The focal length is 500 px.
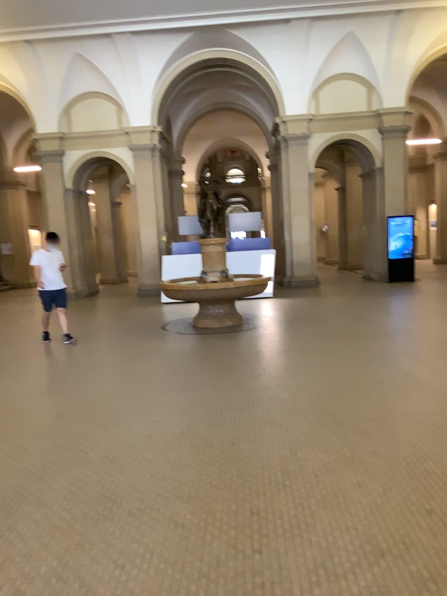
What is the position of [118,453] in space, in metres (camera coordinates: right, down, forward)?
(-0.73, 1.10, 3.44)

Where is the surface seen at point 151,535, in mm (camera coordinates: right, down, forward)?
(-363, 1189, 2463)

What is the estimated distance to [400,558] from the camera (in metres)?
2.20

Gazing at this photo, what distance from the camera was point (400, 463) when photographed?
3062 millimetres

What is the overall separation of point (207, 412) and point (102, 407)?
3.19ft

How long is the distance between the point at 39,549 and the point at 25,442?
1474 mm

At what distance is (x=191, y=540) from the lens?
2.41 meters

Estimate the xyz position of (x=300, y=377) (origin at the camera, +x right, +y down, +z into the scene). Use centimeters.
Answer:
(76, 81, 495)

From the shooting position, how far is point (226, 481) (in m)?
2.96

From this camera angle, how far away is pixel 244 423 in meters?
3.87

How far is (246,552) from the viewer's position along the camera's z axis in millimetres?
2299

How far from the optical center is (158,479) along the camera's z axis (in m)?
3.04

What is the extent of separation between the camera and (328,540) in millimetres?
2348

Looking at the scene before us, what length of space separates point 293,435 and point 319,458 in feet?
1.36

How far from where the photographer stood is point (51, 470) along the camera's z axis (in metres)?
3.26
